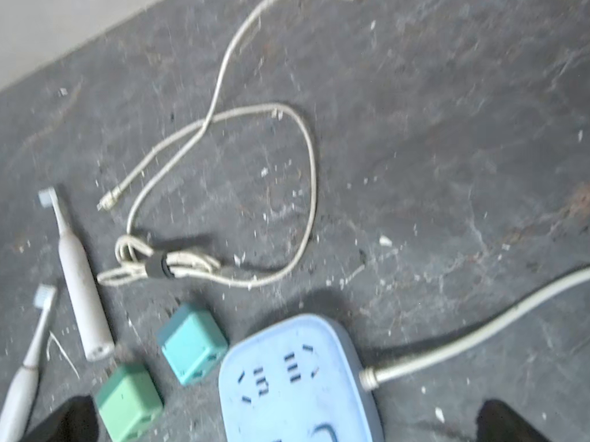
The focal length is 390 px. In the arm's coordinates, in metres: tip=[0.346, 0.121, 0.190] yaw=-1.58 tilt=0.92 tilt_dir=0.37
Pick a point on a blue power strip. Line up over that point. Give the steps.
Blue power strip: pixel (301, 420)
Spot straight below the gripper: (418, 380)
Error right in the image ≈ -0.067 m
Error up in the image ≈ -0.023 m
Image right, in the arm's axes = (cos(yaw), sin(yaw)) = (cos(-1.58), sin(-1.58)) = (-0.009, -1.000)
Image up, in the arm's axes = (-sin(yaw), cos(yaw)) = (1.000, -0.009)
Move = error right × image right + error up × image up = -0.067 × (-0.009, -1.000) + (-0.023) × (1.000, -0.009) = (-0.022, 0.067) m
New position = tip + move = (0.346, 0.121) + (-0.022, 0.067) = (0.324, 0.188) m
Distance to move = √((-0.022)² + 0.067²) = 0.071 m
Already lined up (within 0.02 m)? 0.071 ≥ 0.02, so no
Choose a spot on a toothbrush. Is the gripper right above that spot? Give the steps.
Toothbrush: pixel (94, 330)
Spot straight below the gripper: (418, 380)
Error right in the image ≈ -0.285 m
Error up in the image ≈ 0.033 m
Image right, in the arm's axes = (cos(yaw), sin(yaw)) = (cos(-1.58), sin(-1.58)) = (-0.009, -1.000)
Image up, in the arm's axes = (-sin(yaw), cos(yaw)) = (1.000, -0.009)
Move = error right × image right + error up × image up = -0.285 × (-0.009, -1.000) + 0.033 × (1.000, -0.009) = (0.036, 0.285) m
New position = tip + move = (0.346, 0.121) + (0.036, 0.285) = (0.382, 0.406) m
Distance to move = √(0.036² + 0.285²) = 0.287 m
Lined up (within 0.02 m)? 0.287 ≥ 0.02, so no
